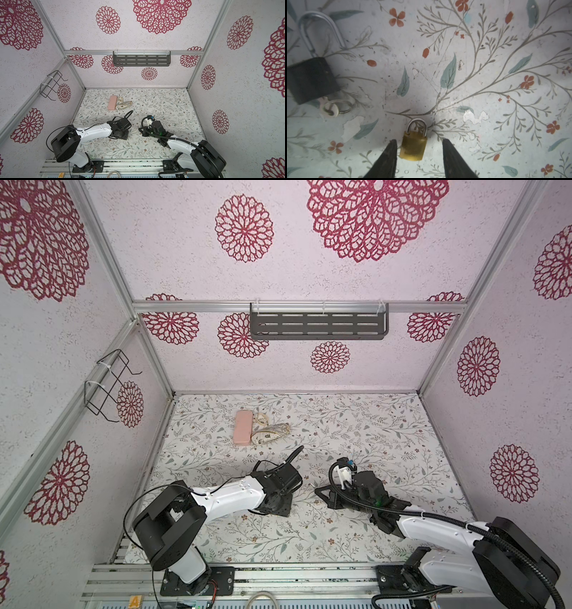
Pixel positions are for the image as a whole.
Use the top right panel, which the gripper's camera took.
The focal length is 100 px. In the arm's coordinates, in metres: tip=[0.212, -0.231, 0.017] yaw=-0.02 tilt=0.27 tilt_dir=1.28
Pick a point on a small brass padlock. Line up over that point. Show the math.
Small brass padlock: pixel (414, 146)
Going straight down, the gripper lands at: (419, 142)
Error right in the picture ≈ -0.006 m
Error up in the picture ≈ -0.003 m
Picture right, in the arm's axes = (cos(yaw), sin(yaw)) = (cos(-0.02), sin(-0.02)) = (1.000, -0.020)
Picture up, in the arm's axes = (-sin(yaw), cos(yaw)) = (0.020, 1.000)
Move = error right * picture right + error up * picture up = -0.006 * (1.000, -0.020) + (-0.003) * (0.020, 1.000) = (-0.006, -0.003) m
Goal = tip + move = (0.212, -0.231) + (-0.006, -0.003) = (0.206, -0.234) m
Length of the move = sqrt((-0.006)^2 + (-0.003)^2) = 0.007 m
Lined up already (within 0.02 m)? 0.007 < 0.02, so yes
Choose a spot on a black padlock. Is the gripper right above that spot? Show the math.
Black padlock: pixel (311, 79)
Going straight down, the gripper lands at: (419, 142)
Error right in the picture ≈ -0.085 m
Error up in the picture ≈ 0.060 m
Picture right, in the arm's axes = (cos(yaw), sin(yaw)) = (cos(-0.02), sin(-0.02)) = (1.000, -0.020)
Picture up, in the arm's axes = (-sin(yaw), cos(yaw)) = (0.020, 1.000)
Move = error right * picture right + error up * picture up = -0.085 * (1.000, -0.020) + 0.060 * (0.020, 1.000) = (-0.084, 0.062) m
Goal = tip + move = (0.212, -0.231) + (-0.084, 0.062) = (0.128, -0.169) m
Length of the move = sqrt((-0.084)^2 + 0.062^2) = 0.104 m
Lined up (within 0.02 m)? 0.104 >= 0.02, so no
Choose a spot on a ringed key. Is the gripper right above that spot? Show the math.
Ringed key: pixel (330, 109)
Going straight down, the gripper lands at: (419, 142)
Error right in the picture ≈ -0.080 m
Error up in the picture ≈ 0.034 m
Picture right, in the arm's axes = (cos(yaw), sin(yaw)) = (cos(-0.02), sin(-0.02)) = (1.000, -0.020)
Picture up, in the arm's axes = (-sin(yaw), cos(yaw)) = (0.020, 1.000)
Move = error right * picture right + error up * picture up = -0.080 * (1.000, -0.020) + 0.034 * (0.020, 1.000) = (-0.079, 0.036) m
Goal = tip + move = (0.212, -0.231) + (-0.079, 0.036) = (0.133, -0.195) m
Length of the move = sqrt((-0.079)^2 + 0.036^2) = 0.087 m
Lined up (within 0.02 m)? 0.087 >= 0.02, so no
